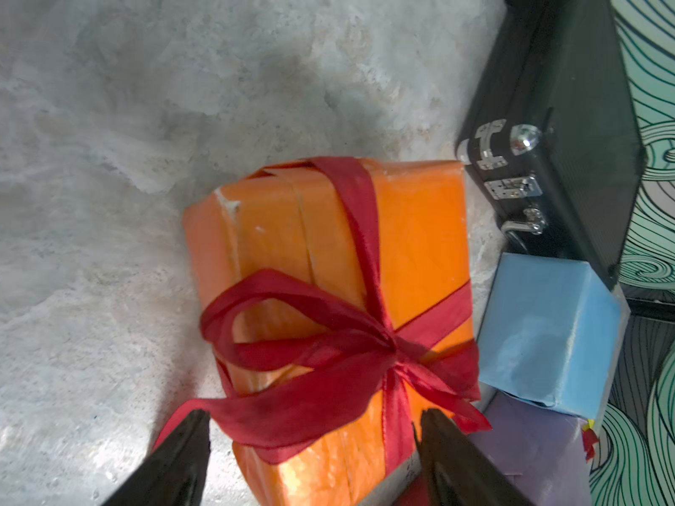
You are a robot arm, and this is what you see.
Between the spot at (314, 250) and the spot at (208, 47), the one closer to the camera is the spot at (314, 250).
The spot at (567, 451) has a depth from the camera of 29.1cm.
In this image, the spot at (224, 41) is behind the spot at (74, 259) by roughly 3.5cm.
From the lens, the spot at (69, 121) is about 11.7cm away.
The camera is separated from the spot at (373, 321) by 11.2cm.
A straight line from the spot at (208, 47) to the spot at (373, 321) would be 15.9cm long.
